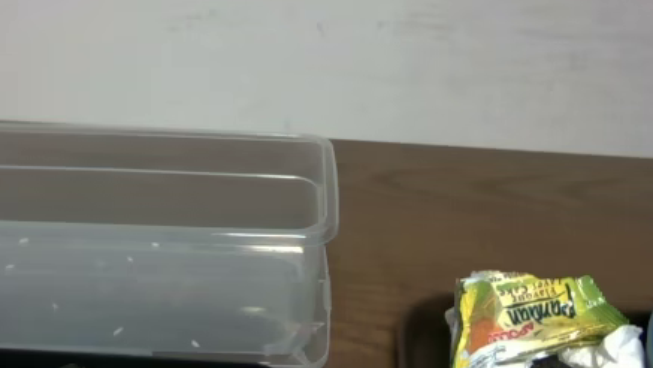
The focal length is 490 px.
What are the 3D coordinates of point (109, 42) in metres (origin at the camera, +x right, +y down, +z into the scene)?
(-0.257, -0.167, 0.576)

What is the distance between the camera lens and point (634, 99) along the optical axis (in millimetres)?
585

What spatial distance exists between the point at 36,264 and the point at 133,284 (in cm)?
5.6

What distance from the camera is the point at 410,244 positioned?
42.7 centimetres

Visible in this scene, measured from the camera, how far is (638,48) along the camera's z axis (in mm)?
560

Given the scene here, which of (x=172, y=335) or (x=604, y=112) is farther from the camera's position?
(x=604, y=112)

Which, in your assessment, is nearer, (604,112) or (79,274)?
(79,274)

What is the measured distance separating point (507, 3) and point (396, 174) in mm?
218

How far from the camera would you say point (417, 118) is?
0.60 meters

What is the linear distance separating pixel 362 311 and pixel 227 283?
11.0 cm

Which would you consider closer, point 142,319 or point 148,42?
point 142,319

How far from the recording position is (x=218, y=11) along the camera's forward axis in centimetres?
55.6

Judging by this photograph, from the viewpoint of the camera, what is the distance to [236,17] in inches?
21.97

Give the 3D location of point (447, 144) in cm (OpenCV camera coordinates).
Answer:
(15.1, -4.9, 61.9)

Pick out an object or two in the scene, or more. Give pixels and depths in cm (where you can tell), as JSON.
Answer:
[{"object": "wrapper", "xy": [522, 319], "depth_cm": 28.3}, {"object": "clear tub", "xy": [81, 247]}]

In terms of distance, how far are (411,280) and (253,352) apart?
0.14 m

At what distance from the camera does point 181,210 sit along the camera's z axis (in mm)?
385

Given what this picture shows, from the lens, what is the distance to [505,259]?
41.5cm
